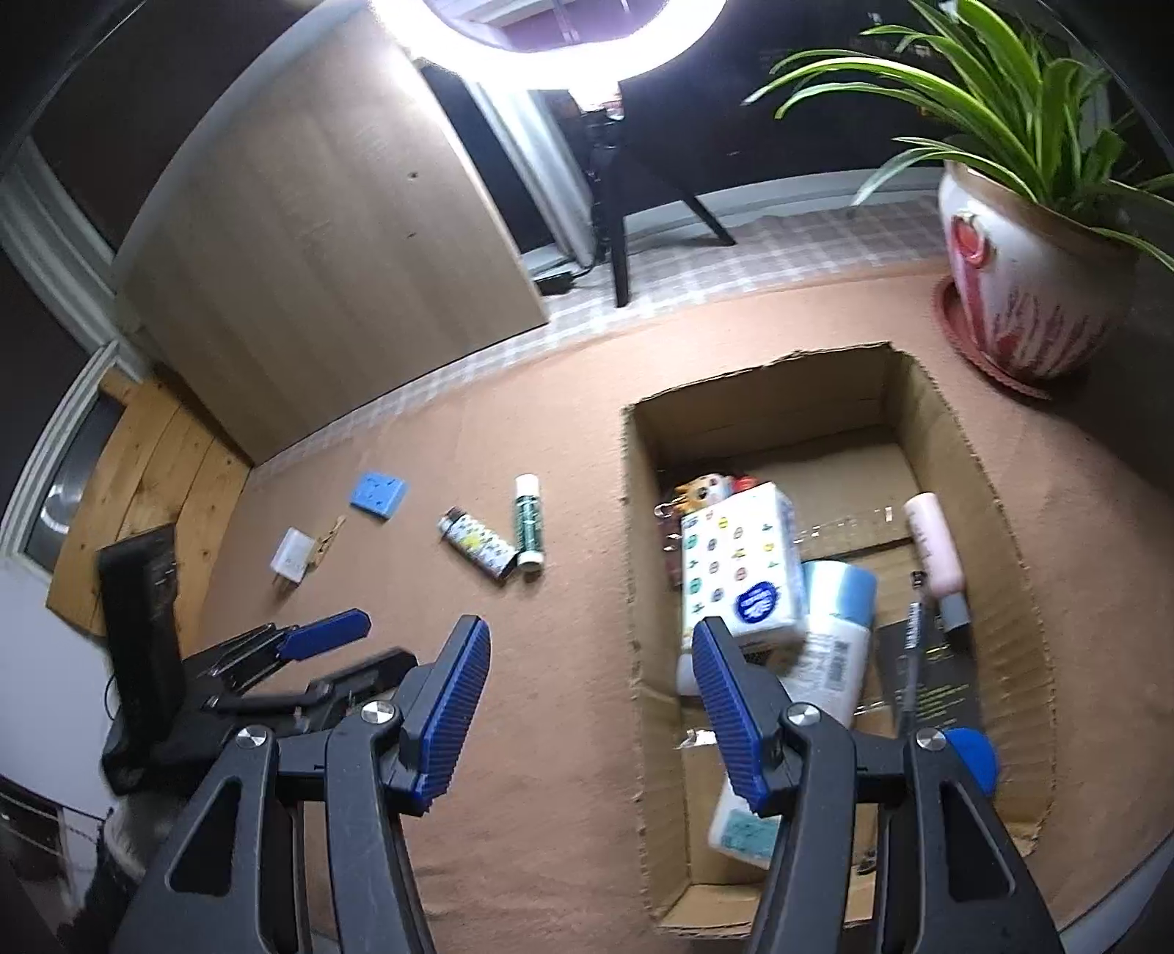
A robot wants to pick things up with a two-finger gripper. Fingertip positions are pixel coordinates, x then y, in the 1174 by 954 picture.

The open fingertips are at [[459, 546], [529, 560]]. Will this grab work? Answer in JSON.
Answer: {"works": false, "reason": "too_narrow"}

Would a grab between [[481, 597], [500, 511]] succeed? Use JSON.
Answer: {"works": true}

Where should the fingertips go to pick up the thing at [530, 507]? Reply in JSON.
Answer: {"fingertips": [[467, 568], [543, 472]]}

